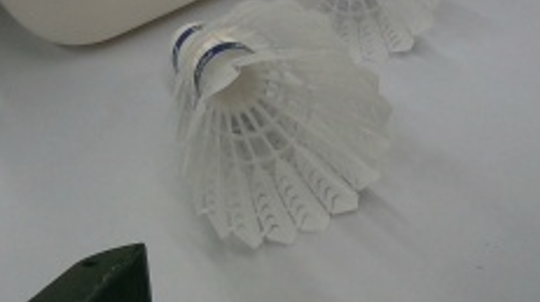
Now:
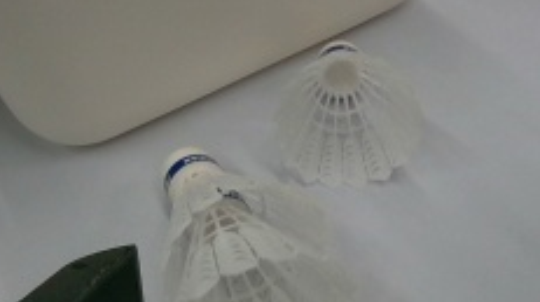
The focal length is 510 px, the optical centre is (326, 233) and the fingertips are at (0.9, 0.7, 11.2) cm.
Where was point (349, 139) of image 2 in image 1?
[365, 20]
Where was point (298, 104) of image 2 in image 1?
out of view
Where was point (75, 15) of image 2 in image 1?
out of view
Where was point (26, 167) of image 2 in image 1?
[28, 72]
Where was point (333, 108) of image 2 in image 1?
out of view
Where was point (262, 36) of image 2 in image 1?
out of view
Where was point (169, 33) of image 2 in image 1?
out of view
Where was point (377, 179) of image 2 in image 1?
[399, 51]
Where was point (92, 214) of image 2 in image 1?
[99, 107]
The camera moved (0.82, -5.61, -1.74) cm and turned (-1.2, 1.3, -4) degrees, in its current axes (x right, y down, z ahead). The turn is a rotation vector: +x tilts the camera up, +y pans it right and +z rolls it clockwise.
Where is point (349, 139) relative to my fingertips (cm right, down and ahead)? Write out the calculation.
Match in image 1: (365, 20)
Lens distortion: small
Without the rotation = (365, 20) rotated by (1.2, -1.3, 4) degrees = (369, 11)
Shift in y = 11 - 139 = -128 px
Pixels from centre = 11 - 233 = -222 px
Depth = (focal length · move down - pixels from centre · move ahead) / shift = (510 · (-5.61) - (-222) · (-1.74)) / (-128) = (-2861.1 - 386.28) / (-128) = -3247.38 / (-128) = 25.4 cm
Right of the camera = (x - centre x) · depth / focal length = (349 - 326) · 25.4 / 510 = 1.1 cm
Down from the camera = (y - centre y) · depth / focal length = (139 - 233) · 25.4 / 510 = -4.7 cm
Offset = (right, down, depth) - fingertips = (1.1, -4.7, 25.4) - (0.9, 0.7, 11.2) = (0.2, -5.4, 14.2) cm
Between the fingers? no
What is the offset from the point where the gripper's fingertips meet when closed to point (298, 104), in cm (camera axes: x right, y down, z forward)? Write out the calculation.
Match in image 1: out of view, so can't triangulate
Depth by eye ≈ 24.9 cm
Right of the camera = (x - centre x) · depth / focal length = (298 - 326) · 24.9 / 510 = -1.4 cm
Down from the camera = (y - centre y) · depth / focal length = (104 - 233) · 24.9 / 510 = -6.3 cm
Offset = (right, down, depth) - fingertips = (-1.4, -6.3, 24.9) - (0.9, 0.7, 11.2) = (-2.3, -7.0, 13.7) cm
Between the fingers? no
